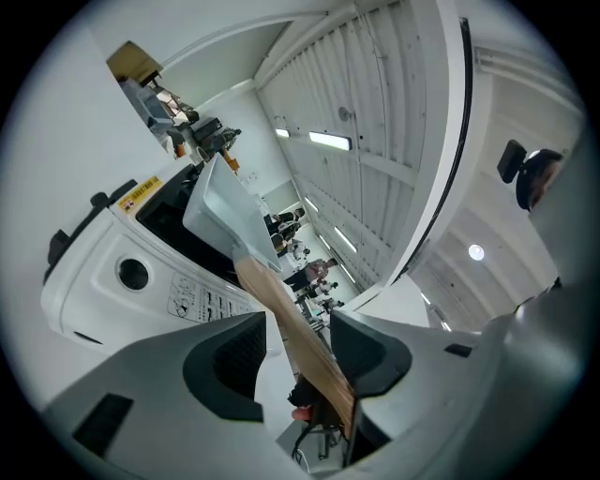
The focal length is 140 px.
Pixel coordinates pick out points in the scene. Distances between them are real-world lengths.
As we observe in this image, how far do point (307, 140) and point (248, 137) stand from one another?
2.836 m

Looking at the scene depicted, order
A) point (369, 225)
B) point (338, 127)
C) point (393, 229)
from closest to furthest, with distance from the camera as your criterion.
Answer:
point (338, 127) < point (393, 229) < point (369, 225)

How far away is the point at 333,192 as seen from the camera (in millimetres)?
4161

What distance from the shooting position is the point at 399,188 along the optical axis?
5.968 feet

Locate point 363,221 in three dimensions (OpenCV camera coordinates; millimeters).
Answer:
(1634, -478, 3476)

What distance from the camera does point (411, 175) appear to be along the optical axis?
1.419 meters

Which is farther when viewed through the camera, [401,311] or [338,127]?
[401,311]

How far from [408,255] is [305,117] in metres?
3.940

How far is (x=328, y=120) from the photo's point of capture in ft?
7.366

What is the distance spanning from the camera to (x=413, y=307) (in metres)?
4.235

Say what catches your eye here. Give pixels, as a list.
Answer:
- handle (281, 315)

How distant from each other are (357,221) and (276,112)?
463.9 cm

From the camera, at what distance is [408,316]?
4096mm

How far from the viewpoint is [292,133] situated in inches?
159.62

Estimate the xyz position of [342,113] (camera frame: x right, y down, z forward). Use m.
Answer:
(0.540, -1.613, 1.409)

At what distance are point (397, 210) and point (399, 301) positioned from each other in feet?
13.621

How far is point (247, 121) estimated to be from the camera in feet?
13.823

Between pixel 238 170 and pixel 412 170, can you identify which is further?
pixel 238 170
